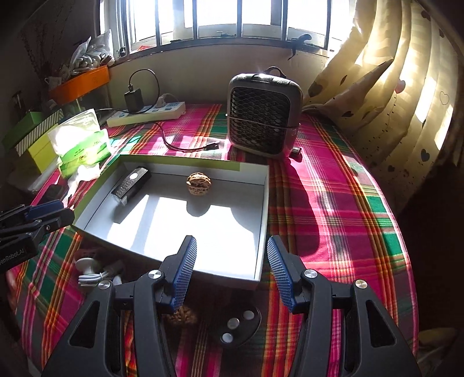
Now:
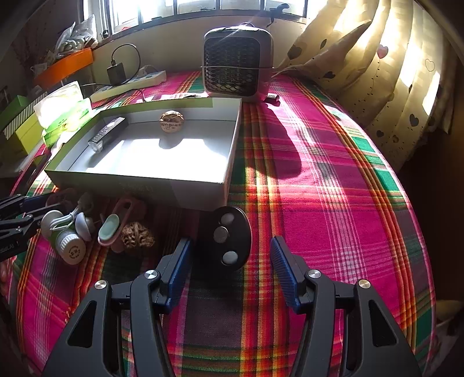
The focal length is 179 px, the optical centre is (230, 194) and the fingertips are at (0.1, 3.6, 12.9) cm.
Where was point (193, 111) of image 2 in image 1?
[220, 172]
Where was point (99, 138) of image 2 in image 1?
[123, 193]
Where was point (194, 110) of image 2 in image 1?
[221, 172]
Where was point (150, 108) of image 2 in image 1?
[175, 163]
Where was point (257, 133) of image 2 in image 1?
[281, 202]
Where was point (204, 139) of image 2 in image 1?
[232, 209]
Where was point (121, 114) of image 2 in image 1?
[143, 163]
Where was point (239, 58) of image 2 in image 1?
[267, 115]
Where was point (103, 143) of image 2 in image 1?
[127, 197]
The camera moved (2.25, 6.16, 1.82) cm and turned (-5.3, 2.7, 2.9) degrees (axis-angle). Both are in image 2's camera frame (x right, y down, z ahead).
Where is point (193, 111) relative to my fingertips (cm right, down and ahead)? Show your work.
Match in image 1: (220, 172)
Lens distortion: too large to triangulate
Depth by eye ≈ 21.9 cm
Right of the camera ≈ -4.9 cm
Down from the camera ≈ -11.2 cm
From the fingertips = (right, down, depth) - fingertips = (-4.9, -11.2, 21.9) - (0.1, 3.6, 12.9) = (-5.0, -14.8, 9.0) cm
Between the fingers? no
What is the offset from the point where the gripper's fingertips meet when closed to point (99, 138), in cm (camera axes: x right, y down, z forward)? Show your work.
Match in image 1: (123, 193)
Lens distortion: too large to triangulate
Depth by eye ≈ 18.4 cm
Right of the camera ≈ -17.5 cm
Down from the camera ≈ -7.5 cm
From the fingertips = (right, down, depth) - fingertips = (-17.5, -7.5, 18.4) - (0.1, 3.6, 12.9) = (-17.6, -11.1, 5.5) cm
Between the fingers? no
